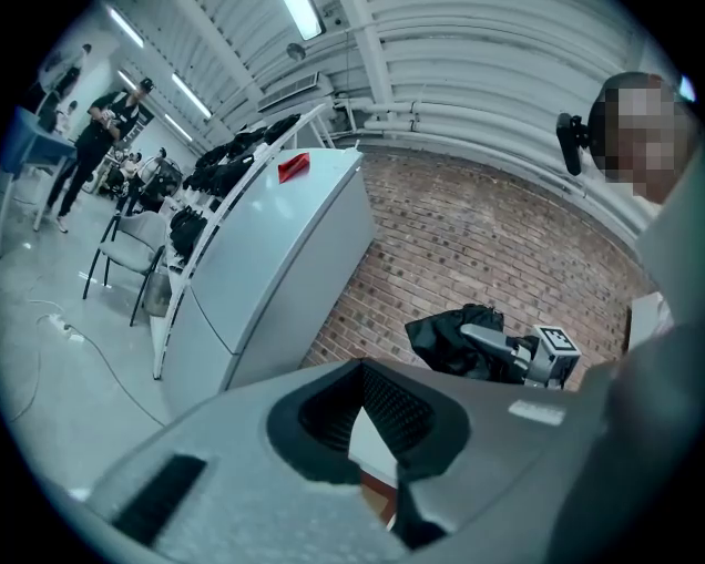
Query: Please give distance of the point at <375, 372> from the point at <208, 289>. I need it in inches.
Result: About 30.1 in.
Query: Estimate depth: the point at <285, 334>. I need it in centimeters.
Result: 67.4 cm from the camera.
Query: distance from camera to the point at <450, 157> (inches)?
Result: The point at <450, 157> sits about 44.5 in away.
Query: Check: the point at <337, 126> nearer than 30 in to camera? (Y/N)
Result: N
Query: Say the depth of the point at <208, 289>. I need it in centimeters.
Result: I'd say 56.5 cm.
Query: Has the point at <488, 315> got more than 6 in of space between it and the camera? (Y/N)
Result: Y
